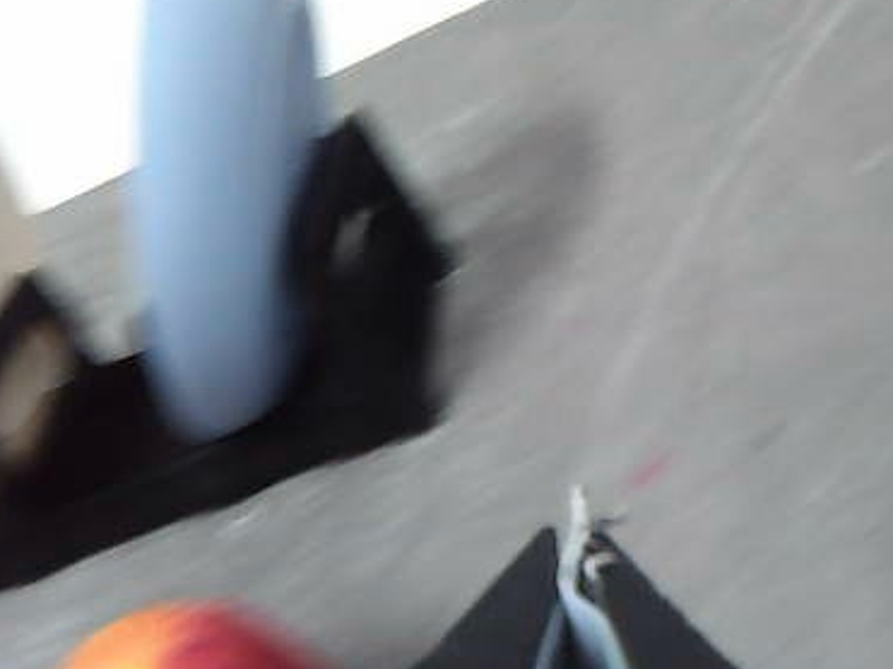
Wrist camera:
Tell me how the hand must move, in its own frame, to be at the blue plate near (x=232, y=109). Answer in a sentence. Move the gripper 9.5 centimetres to the left, 2.4 centimetres up and 19.2 centimetres forward.
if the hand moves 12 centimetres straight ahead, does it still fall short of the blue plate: yes
